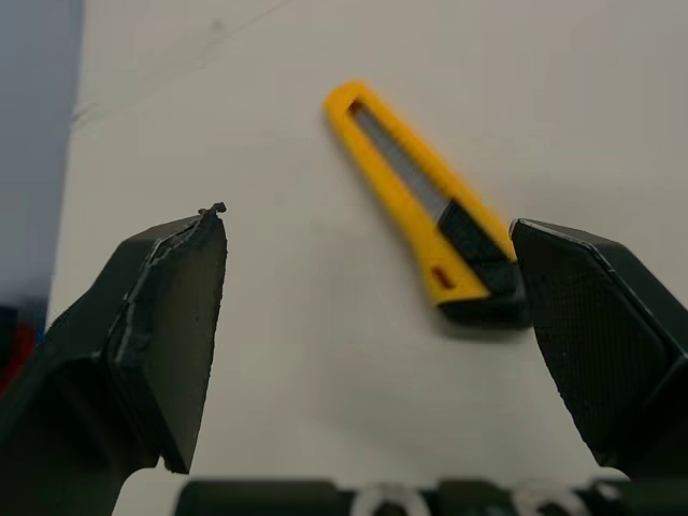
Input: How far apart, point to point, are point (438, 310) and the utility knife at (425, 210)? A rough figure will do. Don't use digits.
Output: Four centimetres.
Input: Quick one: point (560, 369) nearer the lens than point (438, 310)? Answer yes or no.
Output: Yes.
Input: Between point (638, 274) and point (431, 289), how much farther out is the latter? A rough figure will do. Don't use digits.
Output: Eight centimetres.
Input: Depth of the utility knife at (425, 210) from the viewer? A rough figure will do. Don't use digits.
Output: Sixteen centimetres.
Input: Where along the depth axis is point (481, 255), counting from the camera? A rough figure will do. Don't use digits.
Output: Fourteen centimetres.
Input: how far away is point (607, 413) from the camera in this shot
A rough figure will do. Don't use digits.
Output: Seven centimetres.
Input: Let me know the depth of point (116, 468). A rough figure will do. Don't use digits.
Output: Six centimetres.
